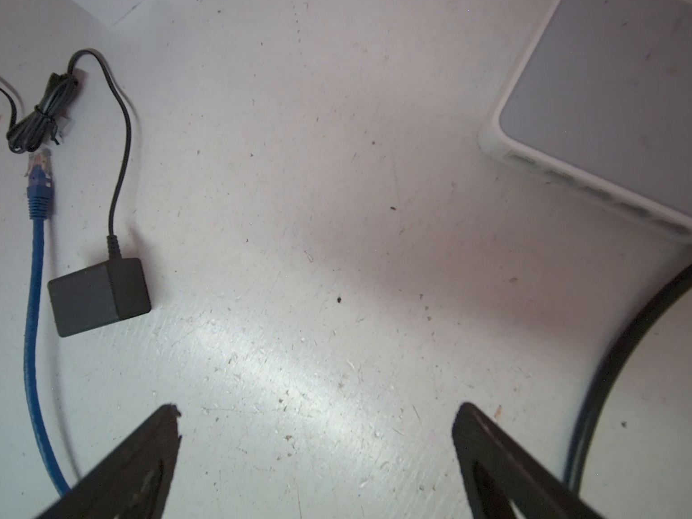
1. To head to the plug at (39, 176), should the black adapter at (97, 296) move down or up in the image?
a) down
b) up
b) up
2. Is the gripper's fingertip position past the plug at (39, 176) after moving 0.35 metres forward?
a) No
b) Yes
b) Yes
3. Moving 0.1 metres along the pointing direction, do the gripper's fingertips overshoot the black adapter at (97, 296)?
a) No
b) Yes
b) Yes
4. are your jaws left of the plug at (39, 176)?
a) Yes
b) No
b) No
